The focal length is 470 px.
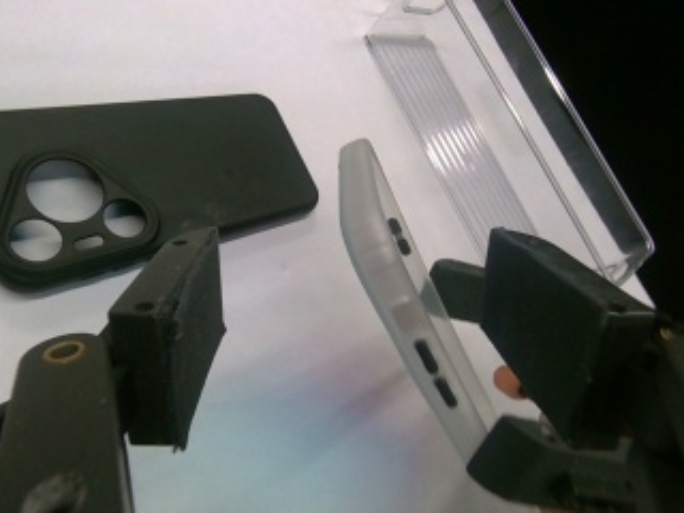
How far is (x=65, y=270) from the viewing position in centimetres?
17.1

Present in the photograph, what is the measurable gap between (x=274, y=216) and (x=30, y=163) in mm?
114

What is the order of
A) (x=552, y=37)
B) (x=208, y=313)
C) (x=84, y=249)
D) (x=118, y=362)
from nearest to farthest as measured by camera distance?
(x=118, y=362) < (x=208, y=313) < (x=84, y=249) < (x=552, y=37)

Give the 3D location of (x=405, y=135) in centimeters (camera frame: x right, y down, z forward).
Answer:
(4.7, -9.2, 35.7)

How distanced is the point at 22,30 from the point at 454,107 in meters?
0.322

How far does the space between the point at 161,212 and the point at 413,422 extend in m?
0.174

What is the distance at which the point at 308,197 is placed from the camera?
0.263m

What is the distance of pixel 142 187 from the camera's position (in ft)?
0.672

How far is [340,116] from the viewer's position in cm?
32.2

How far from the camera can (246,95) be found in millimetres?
265

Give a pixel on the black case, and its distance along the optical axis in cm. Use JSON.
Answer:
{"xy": [152, 161], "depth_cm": 21.2}

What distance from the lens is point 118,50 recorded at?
0.235m

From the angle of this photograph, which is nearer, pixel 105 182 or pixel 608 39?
pixel 105 182

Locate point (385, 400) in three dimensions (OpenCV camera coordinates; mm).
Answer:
(23, 78, 255)

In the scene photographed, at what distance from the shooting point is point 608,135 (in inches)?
37.08

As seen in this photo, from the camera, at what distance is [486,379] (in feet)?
1.016

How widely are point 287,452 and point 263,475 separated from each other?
0.015 meters

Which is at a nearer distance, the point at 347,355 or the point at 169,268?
the point at 169,268
